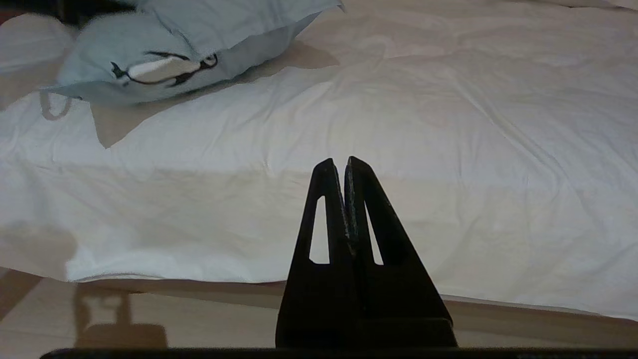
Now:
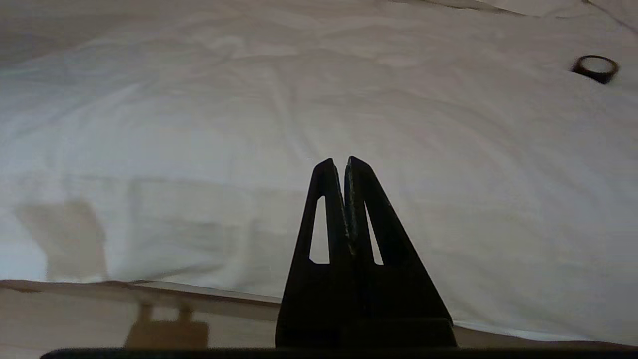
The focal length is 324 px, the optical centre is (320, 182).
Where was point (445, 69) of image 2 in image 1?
[611, 67]
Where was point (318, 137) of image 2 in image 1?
[536, 134]
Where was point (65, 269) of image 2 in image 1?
[240, 267]
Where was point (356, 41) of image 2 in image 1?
[500, 41]
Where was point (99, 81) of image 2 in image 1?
[280, 80]
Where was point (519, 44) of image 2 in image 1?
out of view
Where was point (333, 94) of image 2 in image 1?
[522, 93]
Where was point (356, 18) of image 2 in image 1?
[484, 19]
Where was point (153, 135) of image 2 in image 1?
[371, 133]
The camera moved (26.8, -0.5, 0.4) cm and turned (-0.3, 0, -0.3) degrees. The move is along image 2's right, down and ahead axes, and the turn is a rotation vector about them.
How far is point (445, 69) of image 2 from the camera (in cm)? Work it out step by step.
Match in image 1: (611, 67)
Lens distortion: small
Without the rotation = (611, 67) rotated by (0.3, 0, 0.3) degrees = (612, 67)
Parallax in x = 612 - 445 = 167 px
Pixels from centre = 612 - 320 = 292 px
Depth = (focal length × move right - pixels from centre × move ahead) / parallax = (324 × 26.8 - 292 × 0.4) / 167 = (8683.2 - 116.8) / 167 = 8566.4 / 167 = 51.3 cm
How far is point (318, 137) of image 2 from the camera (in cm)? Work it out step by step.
Match in image 1: (536, 134)
Lens distortion: small
Without the rotation = (536, 134) rotated by (0.3, 0, 0.3) degrees = (536, 133)
Parallax in x = 536 - 318 = 218 px
Pixels from centre = 536 - 320 = 216 px
Depth = (focal length × move right - pixels from centre × move ahead) / parallax = (324 × 26.8 - 216 × 0.4) / 218 = (8683.2 - 86.4) / 218 = 8596.8 / 218 = 39.4 cm
